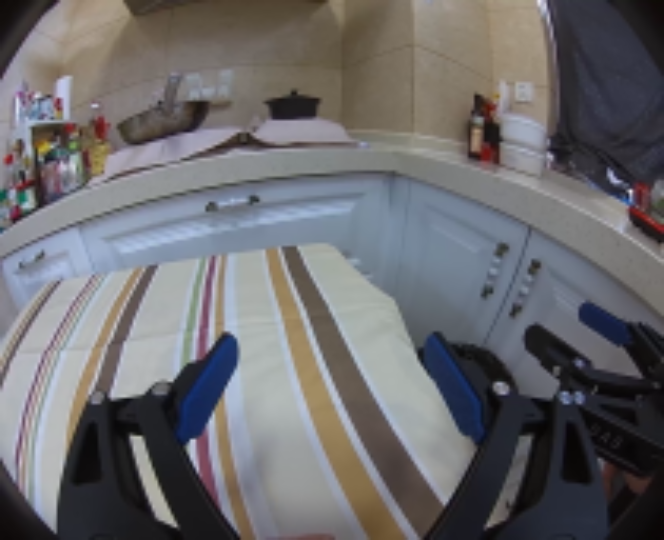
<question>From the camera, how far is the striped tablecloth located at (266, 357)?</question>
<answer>0.259 meters</answer>
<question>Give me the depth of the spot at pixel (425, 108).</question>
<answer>0.655 meters</answer>
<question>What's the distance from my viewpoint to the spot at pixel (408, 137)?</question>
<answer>0.684 meters</answer>
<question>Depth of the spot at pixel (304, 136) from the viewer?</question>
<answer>0.612 meters</answer>
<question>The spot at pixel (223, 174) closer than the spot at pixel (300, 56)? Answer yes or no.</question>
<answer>Yes</answer>
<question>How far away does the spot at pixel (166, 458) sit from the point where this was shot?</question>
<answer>0.041 meters</answer>
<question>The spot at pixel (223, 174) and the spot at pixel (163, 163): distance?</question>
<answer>0.149 meters</answer>
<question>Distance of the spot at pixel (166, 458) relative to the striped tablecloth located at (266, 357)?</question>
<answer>0.225 meters</answer>
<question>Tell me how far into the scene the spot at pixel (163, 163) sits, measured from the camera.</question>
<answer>0.428 meters</answer>
